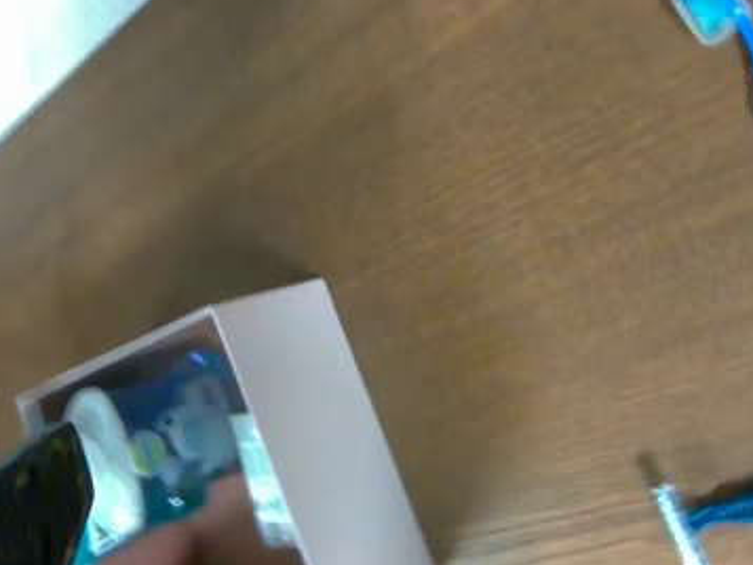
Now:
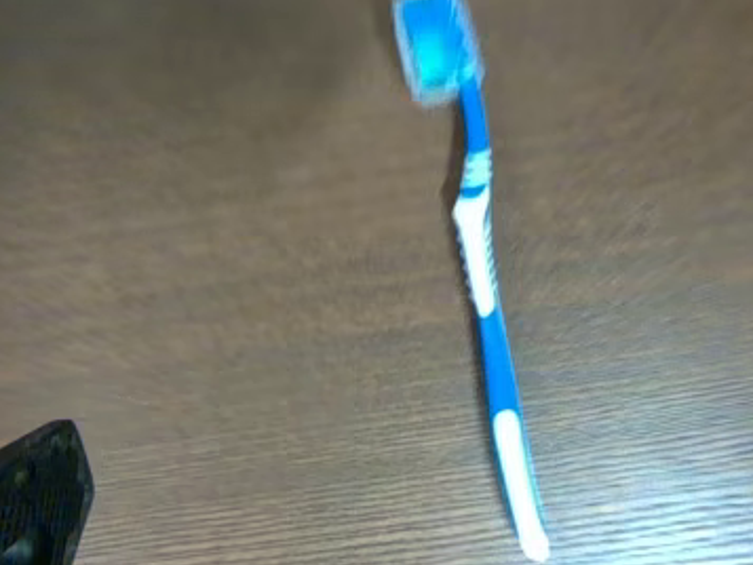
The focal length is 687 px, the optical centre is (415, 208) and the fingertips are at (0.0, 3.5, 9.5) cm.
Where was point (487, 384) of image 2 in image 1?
out of view
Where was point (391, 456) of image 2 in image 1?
out of view
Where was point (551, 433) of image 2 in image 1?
out of view
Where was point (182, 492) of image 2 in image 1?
[624, 355]
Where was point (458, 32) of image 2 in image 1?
out of view
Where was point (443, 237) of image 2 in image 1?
out of view
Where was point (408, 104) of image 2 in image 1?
[700, 48]
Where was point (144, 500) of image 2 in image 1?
[600, 366]
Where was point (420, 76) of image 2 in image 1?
[702, 26]
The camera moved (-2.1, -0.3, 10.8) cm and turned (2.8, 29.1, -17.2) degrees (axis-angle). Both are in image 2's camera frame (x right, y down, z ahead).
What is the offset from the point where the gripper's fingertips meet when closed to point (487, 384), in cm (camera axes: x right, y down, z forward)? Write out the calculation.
In image 1: out of view, so can't triangulate
Depth by eye ≈ 22.0 cm
Right of the camera = (x - centre x) × depth / focal length = (487 - 415) × 22.0 / 687 = 2.3 cm
Down from the camera = (y - centre y) × depth / focal length = (384 - 208) × 22.0 / 687 = 5.6 cm
From the fingertips = (right, down, depth) - fingertips = (2.3, 5.6, 22.0) - (0.0, 3.5, 9.5) = (2.3, 2.1, 12.5) cm
Between the fingers? no
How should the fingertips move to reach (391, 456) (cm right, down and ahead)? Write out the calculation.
In image 1: out of view, so can't triangulate
Depth by eye ≈ 22.3 cm
Right of the camera = (x - centre x) × depth / focal length = (391 - 415) × 22.3 / 687 = -0.8 cm
Down from the camera = (y - centre y) × depth / focal length = (456 - 208) × 22.3 / 687 = 8.1 cm
From the fingertips = (right, down, depth) - fingertips = (-0.8, 8.1, 22.3) - (0.0, 3.5, 9.5) = (-0.8, 4.6, 12.8) cm
Between the fingers? no
